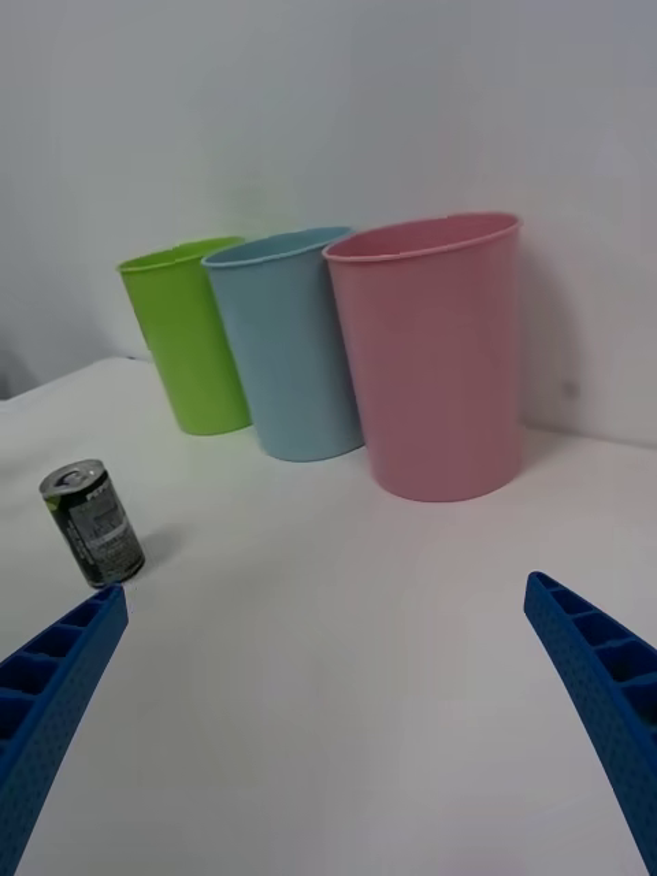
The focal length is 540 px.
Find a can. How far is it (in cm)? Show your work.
Pixel: (85, 503)
Edges: (66, 466), (123, 581)
Size in the image = √((123 − 66)² + (581 − 466)²) = 128 px
Real size ≈ 11.1 cm
Depth = focal length × real size ÷ size in the image = 540 × 11.1 ÷ 128 = 46.8 cm
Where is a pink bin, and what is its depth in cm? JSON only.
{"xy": [431, 333], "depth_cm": 41.5}
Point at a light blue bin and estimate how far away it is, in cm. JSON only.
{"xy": [279, 315], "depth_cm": 51.7}
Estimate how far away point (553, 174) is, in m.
0.450
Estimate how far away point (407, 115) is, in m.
0.505
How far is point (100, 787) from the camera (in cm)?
30.9
